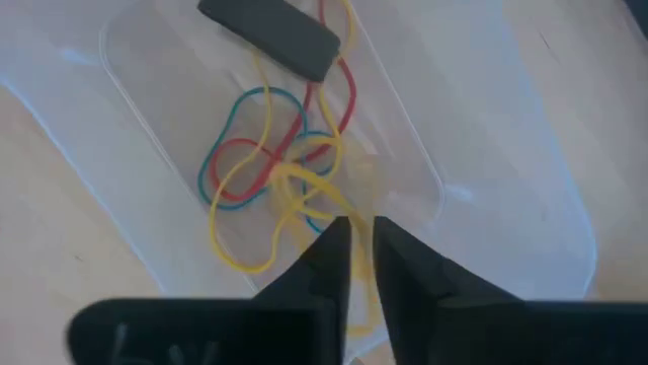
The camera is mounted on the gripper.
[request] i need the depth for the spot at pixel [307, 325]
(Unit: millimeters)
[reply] roughly 39 mm
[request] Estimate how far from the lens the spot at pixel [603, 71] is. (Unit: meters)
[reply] roughly 0.18 m
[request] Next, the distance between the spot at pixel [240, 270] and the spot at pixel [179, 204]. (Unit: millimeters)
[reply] roughly 47 mm
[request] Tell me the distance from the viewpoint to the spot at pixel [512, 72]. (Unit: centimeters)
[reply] roughly 18 cm
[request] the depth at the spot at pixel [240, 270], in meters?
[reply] roughly 0.18 m
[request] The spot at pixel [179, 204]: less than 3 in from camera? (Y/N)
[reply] N
